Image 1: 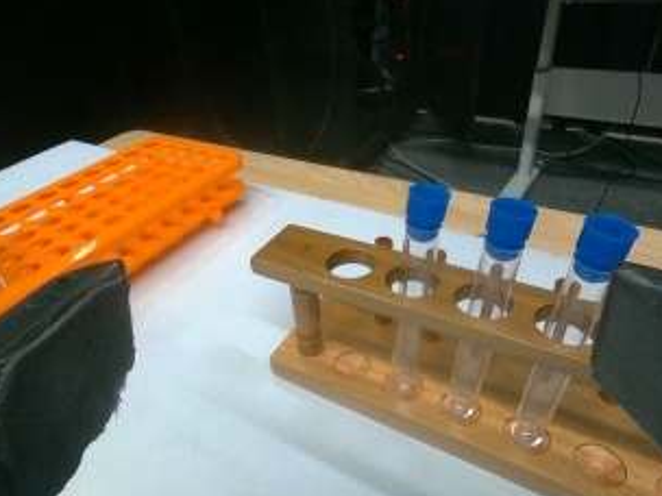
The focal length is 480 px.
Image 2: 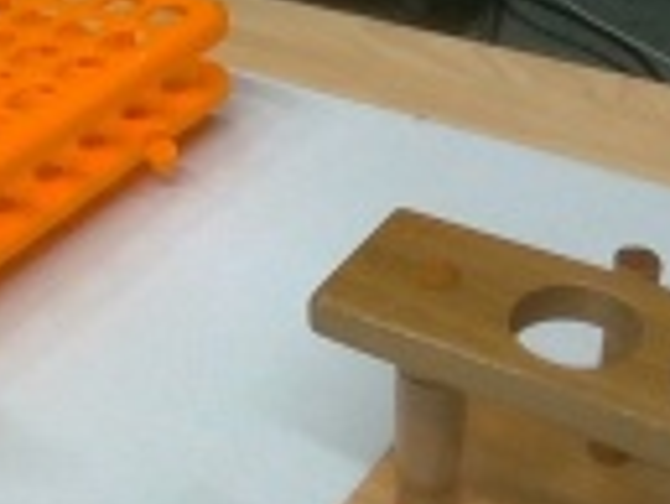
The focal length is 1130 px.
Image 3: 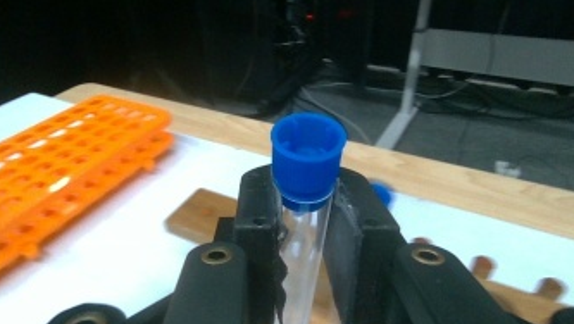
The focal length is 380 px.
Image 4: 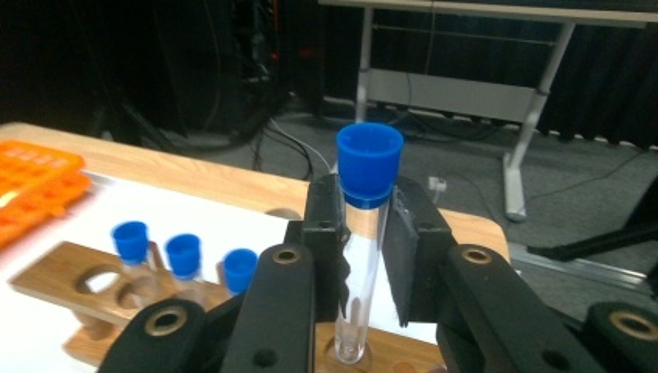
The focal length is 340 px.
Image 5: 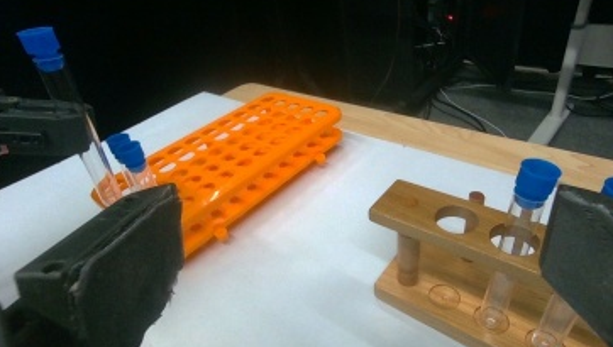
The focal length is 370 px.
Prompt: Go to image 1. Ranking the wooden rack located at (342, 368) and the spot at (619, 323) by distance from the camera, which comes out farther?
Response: The wooden rack located at (342, 368)

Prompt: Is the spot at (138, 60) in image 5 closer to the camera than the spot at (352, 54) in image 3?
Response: Yes

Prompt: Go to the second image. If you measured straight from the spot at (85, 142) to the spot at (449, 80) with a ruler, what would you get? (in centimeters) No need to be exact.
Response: 17 cm

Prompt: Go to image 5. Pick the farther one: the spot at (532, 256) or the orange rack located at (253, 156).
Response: The orange rack located at (253, 156)

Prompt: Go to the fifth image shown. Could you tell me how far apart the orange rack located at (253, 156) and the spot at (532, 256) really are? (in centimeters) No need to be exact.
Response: 25 cm

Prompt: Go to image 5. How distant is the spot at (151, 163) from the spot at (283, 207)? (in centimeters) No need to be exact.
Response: 14 cm

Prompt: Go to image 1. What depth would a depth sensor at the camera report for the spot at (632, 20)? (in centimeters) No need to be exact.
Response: 156 cm

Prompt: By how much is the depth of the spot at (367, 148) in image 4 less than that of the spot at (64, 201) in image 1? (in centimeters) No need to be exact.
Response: 30 cm

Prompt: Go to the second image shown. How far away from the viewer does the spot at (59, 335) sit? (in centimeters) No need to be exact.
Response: 34 cm

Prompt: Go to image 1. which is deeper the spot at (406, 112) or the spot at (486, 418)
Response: The spot at (406, 112)

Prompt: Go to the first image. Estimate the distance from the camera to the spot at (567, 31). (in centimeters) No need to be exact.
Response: 166 cm

